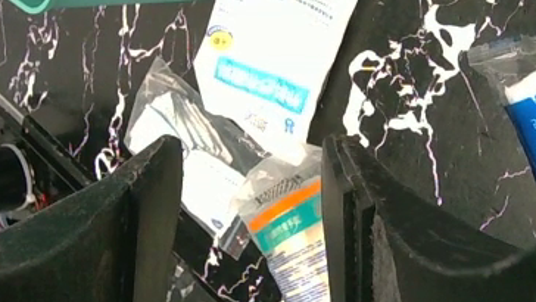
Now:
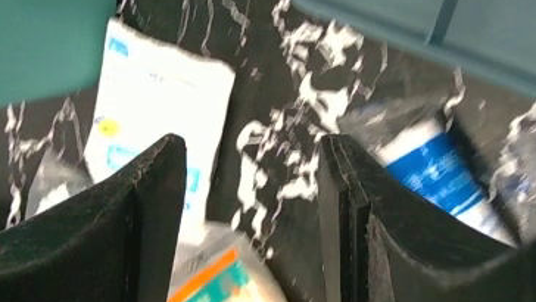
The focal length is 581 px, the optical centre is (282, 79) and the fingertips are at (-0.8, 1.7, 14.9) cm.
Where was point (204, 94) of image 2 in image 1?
[321, 16]
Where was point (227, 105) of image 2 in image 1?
[344, 29]
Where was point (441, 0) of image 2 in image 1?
out of view
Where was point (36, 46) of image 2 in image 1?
out of view
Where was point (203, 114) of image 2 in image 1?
[317, 36]
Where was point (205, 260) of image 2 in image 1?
[301, 181]
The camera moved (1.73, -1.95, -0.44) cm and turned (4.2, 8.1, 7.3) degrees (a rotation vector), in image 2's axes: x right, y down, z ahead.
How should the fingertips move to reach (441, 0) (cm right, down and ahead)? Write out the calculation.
Match in image 1: out of view, so can't triangulate
Depth: about 25.0 cm
Right of the camera = (x - centre x) * depth / focal length = (441 - 282) * 25.0 / 581 = 6.8 cm
Down from the camera = (y - centre y) * depth / focal length = (0 - 79) * 25.0 / 581 = -3.4 cm
From the fingertips = (right, down, depth) - fingertips = (6.8, -3.4, 25.0) - (-0.8, 1.7, 14.9) = (7.6, -5.1, 10.1) cm
Between the fingers? no
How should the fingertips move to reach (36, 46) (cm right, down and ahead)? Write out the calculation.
Match in image 1: out of view, so can't triangulate
Depth: about 30.7 cm
Right of the camera = (x - centre x) * depth / focal length = (36 - 282) * 30.7 / 581 = -13.0 cm
Down from the camera = (y - centre y) * depth / focal length = (46 - 79) * 30.7 / 581 = -1.7 cm
From the fingertips = (right, down, depth) - fingertips = (-13.0, -1.7, 30.7) - (-0.8, 1.7, 14.9) = (-12.2, -3.4, 15.8) cm
Between the fingers? no
